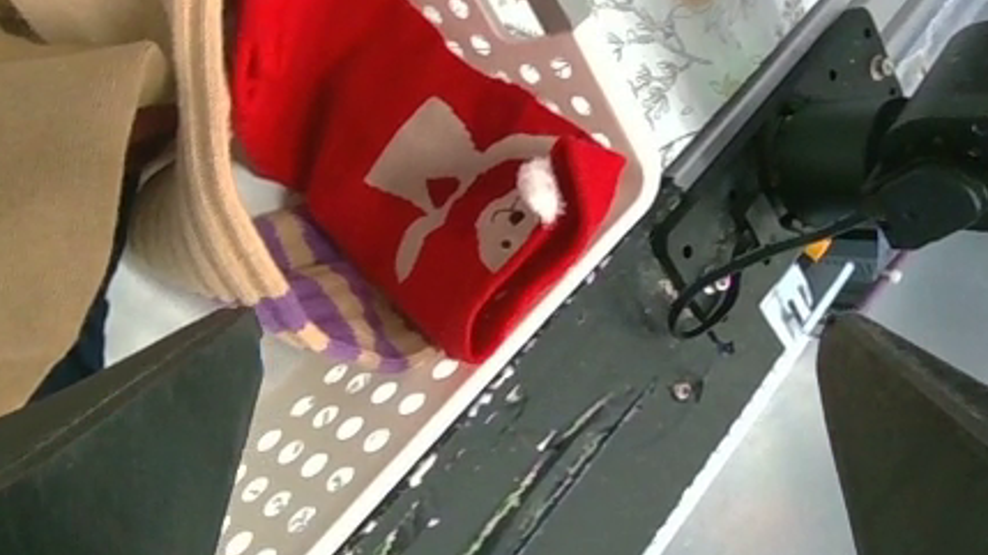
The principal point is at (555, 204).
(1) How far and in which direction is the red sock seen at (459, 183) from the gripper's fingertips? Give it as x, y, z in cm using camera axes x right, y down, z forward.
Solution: (-2.9, -2.6, 17.4)
